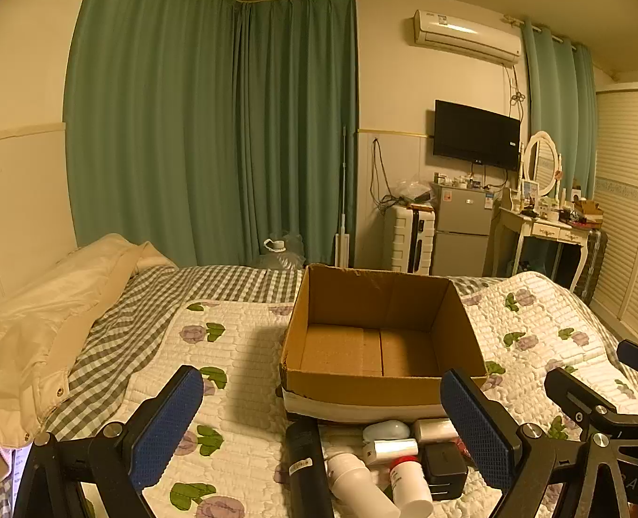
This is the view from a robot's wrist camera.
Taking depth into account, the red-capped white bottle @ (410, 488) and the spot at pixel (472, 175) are 224.6cm apart.
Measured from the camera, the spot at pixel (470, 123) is 178.5cm away.
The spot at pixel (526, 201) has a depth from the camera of 172.1cm.
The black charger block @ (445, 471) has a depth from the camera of 20.8cm.
